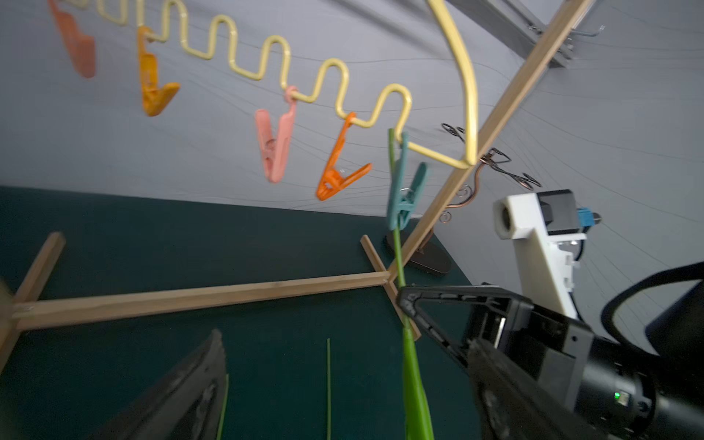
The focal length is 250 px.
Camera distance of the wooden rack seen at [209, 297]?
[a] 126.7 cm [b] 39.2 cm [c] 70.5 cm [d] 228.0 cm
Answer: [b]
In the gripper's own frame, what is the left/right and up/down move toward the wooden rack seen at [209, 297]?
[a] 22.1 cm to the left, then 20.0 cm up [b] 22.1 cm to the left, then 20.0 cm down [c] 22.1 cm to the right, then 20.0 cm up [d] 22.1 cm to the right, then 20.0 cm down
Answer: [b]
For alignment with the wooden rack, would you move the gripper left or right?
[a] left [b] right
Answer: [a]
